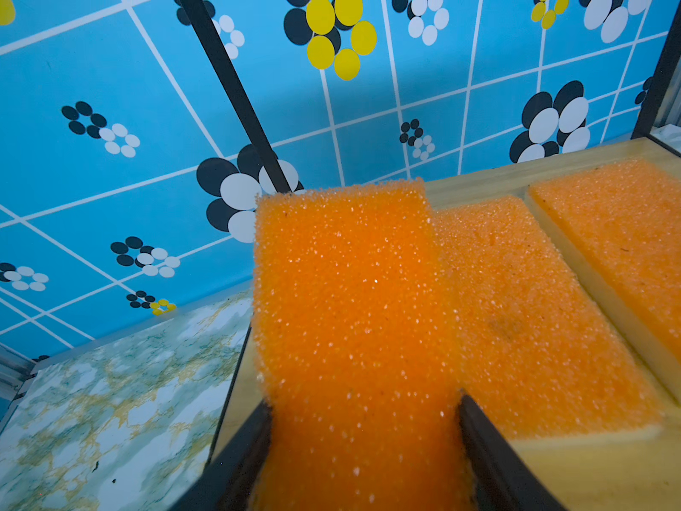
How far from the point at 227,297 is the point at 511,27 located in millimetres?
557

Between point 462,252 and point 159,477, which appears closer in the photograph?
point 462,252

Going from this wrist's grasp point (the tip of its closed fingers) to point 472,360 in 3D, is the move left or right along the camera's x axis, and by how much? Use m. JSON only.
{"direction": "right", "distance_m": 0.043}

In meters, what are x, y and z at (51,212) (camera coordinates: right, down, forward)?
(-0.365, -0.053, 0.400)

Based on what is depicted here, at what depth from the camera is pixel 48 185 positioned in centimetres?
37.9

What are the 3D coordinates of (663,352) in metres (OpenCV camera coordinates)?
(0.120, 0.034, 0.097)

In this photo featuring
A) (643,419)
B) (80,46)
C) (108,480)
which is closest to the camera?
(643,419)

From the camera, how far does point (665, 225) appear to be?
120 millimetres

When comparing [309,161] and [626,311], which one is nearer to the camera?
[626,311]

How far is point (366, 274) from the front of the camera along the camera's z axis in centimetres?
9.8

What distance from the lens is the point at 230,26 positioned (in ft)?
1.029

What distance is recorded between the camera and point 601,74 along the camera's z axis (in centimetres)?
41.4

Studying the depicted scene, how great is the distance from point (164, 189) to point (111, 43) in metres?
0.157

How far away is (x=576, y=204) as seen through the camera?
143 millimetres

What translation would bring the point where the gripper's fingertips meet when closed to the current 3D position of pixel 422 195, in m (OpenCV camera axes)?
(0.025, -0.068, 0.017)

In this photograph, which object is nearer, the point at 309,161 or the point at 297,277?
the point at 297,277

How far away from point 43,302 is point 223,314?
10.45 inches

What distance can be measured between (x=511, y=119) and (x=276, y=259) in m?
0.497

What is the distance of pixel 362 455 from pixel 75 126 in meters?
0.447

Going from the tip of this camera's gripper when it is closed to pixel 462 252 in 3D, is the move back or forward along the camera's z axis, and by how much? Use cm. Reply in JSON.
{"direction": "forward", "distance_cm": 4.7}

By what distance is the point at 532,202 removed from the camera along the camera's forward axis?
16.1cm

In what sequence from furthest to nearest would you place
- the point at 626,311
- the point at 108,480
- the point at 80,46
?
1. the point at 108,480
2. the point at 80,46
3. the point at 626,311

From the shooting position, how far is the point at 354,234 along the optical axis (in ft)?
0.347

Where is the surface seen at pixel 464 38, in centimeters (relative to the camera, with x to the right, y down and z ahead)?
(16.8, -27.3, 35.5)

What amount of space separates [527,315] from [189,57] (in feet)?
1.306

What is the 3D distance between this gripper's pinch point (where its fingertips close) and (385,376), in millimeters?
18

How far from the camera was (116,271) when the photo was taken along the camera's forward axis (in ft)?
1.536
